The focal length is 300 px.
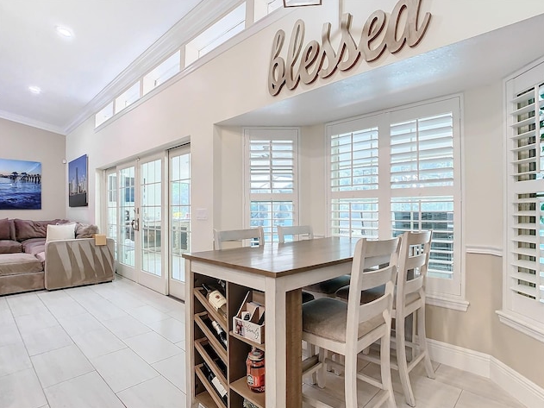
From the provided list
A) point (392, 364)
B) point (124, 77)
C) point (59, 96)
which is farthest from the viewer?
point (59, 96)

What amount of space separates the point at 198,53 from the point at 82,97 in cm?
312

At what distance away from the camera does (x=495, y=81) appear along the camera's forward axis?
193cm

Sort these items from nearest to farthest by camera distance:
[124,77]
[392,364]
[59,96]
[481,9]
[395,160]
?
[481,9] < [392,364] < [395,160] < [124,77] < [59,96]

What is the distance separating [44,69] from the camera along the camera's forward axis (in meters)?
4.21

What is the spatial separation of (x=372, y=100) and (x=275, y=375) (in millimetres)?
1991

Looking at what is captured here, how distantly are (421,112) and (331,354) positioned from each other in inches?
76.8

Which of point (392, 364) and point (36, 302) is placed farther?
point (36, 302)

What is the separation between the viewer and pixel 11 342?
253 centimetres

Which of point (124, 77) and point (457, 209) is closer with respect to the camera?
point (457, 209)

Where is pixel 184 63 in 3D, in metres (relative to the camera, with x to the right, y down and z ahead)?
(-1.00, -1.59, 3.34)

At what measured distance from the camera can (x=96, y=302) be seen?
363 centimetres

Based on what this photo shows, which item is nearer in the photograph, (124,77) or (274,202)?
(274,202)

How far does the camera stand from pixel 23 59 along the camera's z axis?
3.95 metres

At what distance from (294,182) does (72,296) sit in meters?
3.33

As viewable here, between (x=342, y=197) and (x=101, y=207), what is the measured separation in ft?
16.1

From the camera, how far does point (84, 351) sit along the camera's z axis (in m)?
2.34

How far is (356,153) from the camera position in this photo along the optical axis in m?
2.66

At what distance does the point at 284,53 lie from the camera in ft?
7.58

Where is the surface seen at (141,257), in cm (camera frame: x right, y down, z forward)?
(-195, 80, 442)

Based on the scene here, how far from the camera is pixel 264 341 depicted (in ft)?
4.12

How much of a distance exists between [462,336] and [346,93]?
193 cm

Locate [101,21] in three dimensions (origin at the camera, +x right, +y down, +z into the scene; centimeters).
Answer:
(-180, -193, 311)
